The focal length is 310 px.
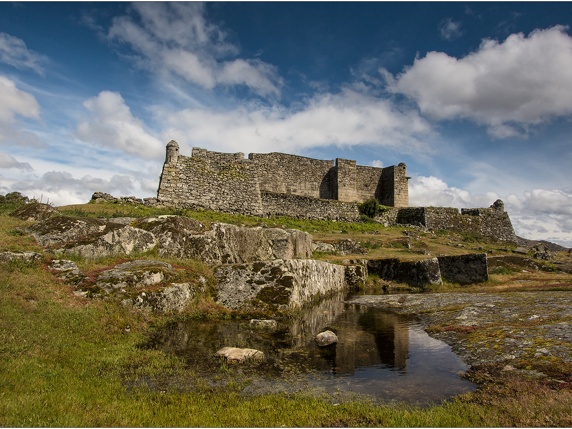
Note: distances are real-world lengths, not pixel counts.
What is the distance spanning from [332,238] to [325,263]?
10.8 meters

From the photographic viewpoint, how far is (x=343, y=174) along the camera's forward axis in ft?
134

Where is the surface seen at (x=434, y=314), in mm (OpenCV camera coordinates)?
(4722, 3186, 9731)

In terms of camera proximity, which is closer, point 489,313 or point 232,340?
point 232,340

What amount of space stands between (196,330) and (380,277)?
43.5 feet

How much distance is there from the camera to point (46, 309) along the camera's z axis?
656 centimetres

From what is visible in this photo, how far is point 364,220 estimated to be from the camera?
35.9 meters

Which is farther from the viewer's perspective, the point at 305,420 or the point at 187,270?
the point at 187,270

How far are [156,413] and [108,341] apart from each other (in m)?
3.01

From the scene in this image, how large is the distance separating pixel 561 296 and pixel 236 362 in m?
11.2

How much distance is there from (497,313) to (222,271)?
8.62 m

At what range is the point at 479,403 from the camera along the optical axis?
13.5ft

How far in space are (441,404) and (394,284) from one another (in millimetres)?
13897

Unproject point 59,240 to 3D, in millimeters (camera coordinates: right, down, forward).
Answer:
(-7540, 860, 10597)

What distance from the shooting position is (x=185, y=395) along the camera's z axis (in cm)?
443

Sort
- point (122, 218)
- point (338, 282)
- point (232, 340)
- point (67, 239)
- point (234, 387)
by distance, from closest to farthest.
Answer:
point (234, 387)
point (232, 340)
point (67, 239)
point (122, 218)
point (338, 282)

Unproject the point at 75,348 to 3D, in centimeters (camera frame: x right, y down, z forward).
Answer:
(-373, 238, 563)

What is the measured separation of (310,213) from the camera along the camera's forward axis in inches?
1314

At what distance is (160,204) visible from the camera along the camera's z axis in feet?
76.3

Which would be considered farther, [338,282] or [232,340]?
[338,282]

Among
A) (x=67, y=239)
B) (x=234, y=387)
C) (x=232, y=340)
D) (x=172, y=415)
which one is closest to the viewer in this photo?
(x=172, y=415)

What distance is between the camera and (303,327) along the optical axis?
8.56m

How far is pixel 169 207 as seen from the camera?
2218cm
